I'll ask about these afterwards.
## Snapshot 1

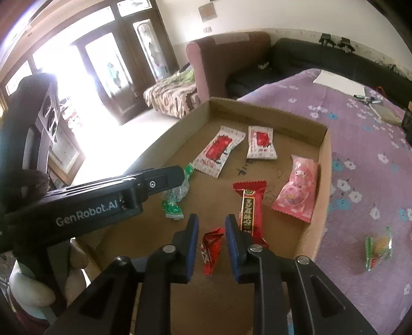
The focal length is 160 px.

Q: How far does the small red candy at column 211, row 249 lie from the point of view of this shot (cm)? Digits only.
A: 12.7
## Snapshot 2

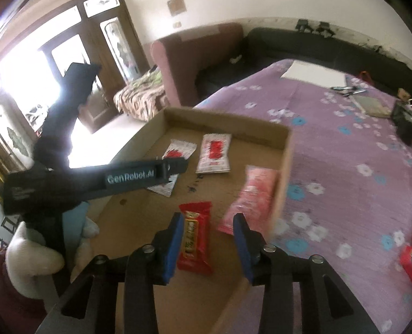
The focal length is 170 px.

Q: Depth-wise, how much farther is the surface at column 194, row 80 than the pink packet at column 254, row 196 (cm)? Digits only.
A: 106.6
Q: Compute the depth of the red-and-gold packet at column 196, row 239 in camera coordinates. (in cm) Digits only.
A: 13.9
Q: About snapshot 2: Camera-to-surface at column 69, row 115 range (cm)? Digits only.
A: 7.2
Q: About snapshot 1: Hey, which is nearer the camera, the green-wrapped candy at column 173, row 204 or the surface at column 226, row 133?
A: green-wrapped candy at column 173, row 204
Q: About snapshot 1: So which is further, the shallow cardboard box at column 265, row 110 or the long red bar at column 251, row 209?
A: shallow cardboard box
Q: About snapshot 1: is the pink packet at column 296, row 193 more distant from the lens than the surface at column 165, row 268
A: Yes
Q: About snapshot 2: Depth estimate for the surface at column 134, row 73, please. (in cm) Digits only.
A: 253.2
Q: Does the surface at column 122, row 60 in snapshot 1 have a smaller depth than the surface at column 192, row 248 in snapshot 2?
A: No
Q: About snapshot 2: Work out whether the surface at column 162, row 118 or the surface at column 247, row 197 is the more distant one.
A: surface at column 162, row 118
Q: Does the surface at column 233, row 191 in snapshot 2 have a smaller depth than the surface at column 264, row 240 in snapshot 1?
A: No
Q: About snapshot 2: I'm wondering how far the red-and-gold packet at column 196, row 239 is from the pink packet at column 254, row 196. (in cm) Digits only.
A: 6.8
